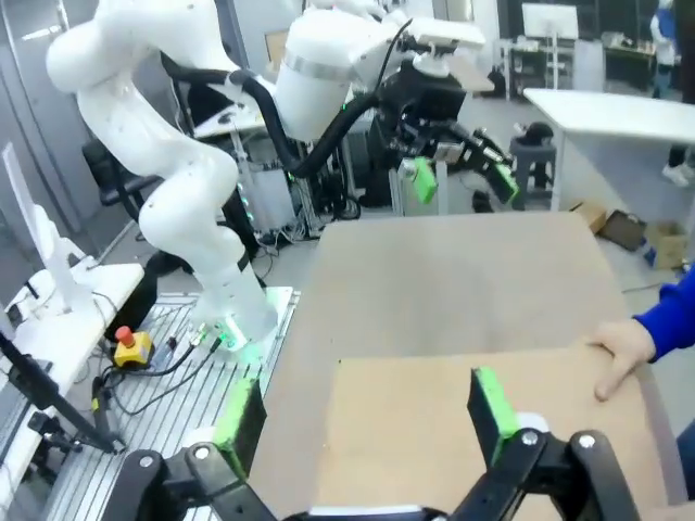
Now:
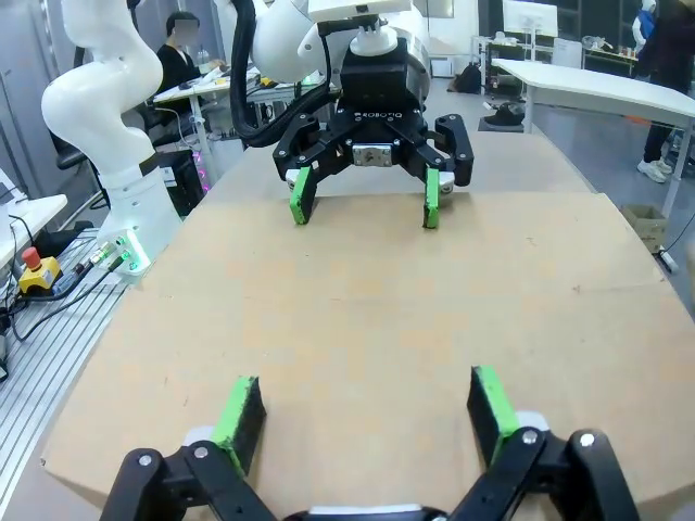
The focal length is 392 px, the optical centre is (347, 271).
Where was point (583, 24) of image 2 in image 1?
[601, 20]
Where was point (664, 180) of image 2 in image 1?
[687, 186]
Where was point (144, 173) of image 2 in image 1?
[242, 269]
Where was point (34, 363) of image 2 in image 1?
[150, 435]
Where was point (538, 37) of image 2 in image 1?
[559, 40]
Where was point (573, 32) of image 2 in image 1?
[592, 28]
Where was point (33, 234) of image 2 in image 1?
[118, 310]
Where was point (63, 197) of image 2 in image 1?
[138, 264]
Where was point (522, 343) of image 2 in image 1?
hidden
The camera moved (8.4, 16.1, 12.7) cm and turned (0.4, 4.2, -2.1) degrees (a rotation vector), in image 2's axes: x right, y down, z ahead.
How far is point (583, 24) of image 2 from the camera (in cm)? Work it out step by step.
Same point in image 1: (601, 20)
Lens distortion: too large to triangulate
Depth ≈ 493.3 cm
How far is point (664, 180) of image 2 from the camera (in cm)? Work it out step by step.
Same point in image 1: (687, 186)
Lens distortion: too large to triangulate
Depth ≈ 248.6 cm
